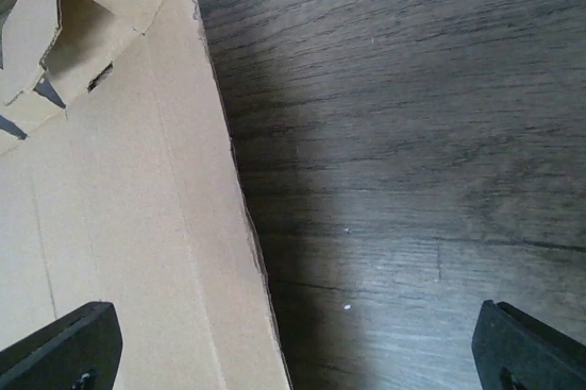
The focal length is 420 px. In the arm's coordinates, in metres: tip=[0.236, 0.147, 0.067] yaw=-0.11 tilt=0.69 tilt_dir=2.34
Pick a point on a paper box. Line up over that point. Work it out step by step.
Paper box: pixel (116, 206)
Where the gripper would land: (385, 275)
Error right in the picture ≈ -0.144 m
Error up in the picture ≈ 0.017 m
Picture right, in the arm's axes = (cos(yaw), sin(yaw)) = (cos(-0.11), sin(-0.11)) = (0.994, -0.110)
Picture up, in the arm's axes = (-sin(yaw), cos(yaw)) = (0.110, 0.994)
Move = error right × picture right + error up × picture up = -0.144 × (0.994, -0.110) + 0.017 × (0.110, 0.994) = (-0.141, 0.033) m
Goal = tip + move = (0.236, 0.147) + (-0.141, 0.033) = (0.095, 0.180) m
Length of the move = √((-0.141)² + 0.033²) = 0.145 m
Lined up before the move (within 0.02 m)? 0.145 ≥ 0.02, so no
